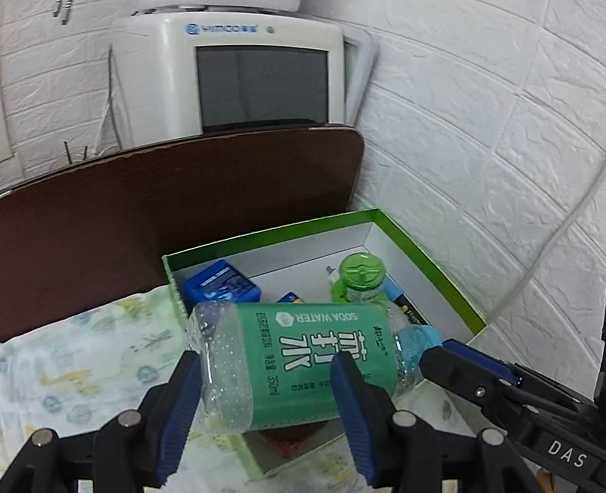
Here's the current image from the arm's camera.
Relative to the camera, the spot at x=340, y=487 sits at a depth of 0.202 meters.
The estimated depth of the spot at x=417, y=441 from the camera is 0.064 meters.
The spot at x=404, y=294 lies at roughly 0.390 meters from the camera.
